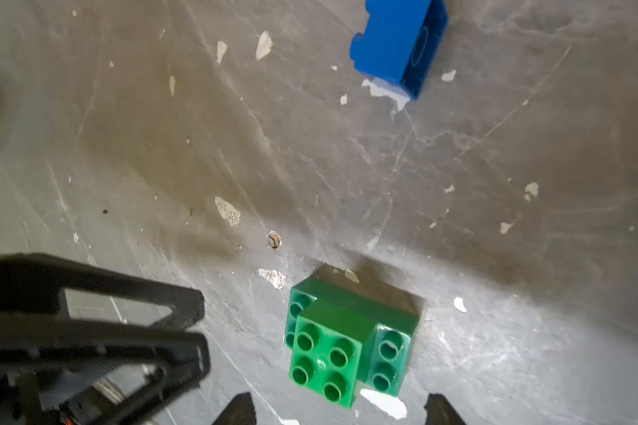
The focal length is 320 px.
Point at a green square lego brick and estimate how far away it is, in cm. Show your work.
Location: (333, 331)
Edges: (293, 341), (360, 361)
Apparent size = √((360 - 293)² + (361 - 341)²) = 70 px
Real size ≈ 3.0 cm
Depth = focal length × real size / apparent size = 320 × 3.0 / 70 = 13.7 cm
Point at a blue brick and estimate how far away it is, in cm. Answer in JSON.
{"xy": [393, 51], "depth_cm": 11.2}
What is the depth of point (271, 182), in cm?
18.1
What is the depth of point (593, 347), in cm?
12.9
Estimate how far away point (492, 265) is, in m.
0.140
